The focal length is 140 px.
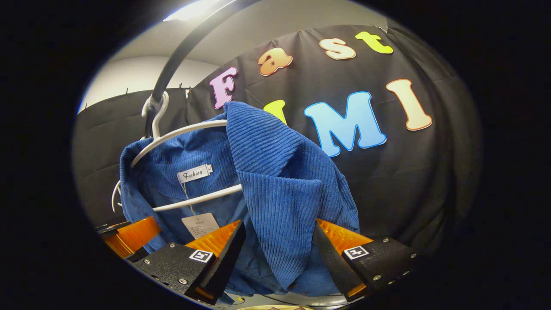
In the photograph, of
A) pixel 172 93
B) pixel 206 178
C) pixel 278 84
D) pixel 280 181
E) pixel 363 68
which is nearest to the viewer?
pixel 280 181

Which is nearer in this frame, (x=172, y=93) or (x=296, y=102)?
(x=296, y=102)

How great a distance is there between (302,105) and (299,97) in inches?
2.04

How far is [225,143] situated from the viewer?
14.0cm

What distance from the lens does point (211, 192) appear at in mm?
141

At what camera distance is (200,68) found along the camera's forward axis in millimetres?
1628

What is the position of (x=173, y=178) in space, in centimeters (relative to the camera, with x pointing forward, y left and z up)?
(13.8, 13.3, -2.9)

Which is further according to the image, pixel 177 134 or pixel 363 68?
pixel 363 68

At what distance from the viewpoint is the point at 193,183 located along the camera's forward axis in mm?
141

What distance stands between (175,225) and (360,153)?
2.107ft

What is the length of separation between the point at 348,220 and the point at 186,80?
2.523m

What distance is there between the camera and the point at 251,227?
0.484ft

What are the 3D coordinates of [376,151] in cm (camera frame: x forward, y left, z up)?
(47.6, -42.1, 3.4)

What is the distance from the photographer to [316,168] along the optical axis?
0.421 ft

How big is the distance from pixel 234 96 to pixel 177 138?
30.26 inches

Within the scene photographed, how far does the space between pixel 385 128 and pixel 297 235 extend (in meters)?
0.601

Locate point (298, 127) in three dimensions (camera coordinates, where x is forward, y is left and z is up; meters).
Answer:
(0.633, -0.098, 0.168)

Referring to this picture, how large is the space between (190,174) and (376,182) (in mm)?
642

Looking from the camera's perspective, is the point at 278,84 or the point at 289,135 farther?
the point at 278,84

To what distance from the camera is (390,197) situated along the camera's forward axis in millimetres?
442

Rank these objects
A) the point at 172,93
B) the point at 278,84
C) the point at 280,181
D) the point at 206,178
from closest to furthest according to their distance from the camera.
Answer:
1. the point at 280,181
2. the point at 206,178
3. the point at 278,84
4. the point at 172,93

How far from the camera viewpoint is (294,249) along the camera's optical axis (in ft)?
0.343

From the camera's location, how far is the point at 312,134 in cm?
60.8
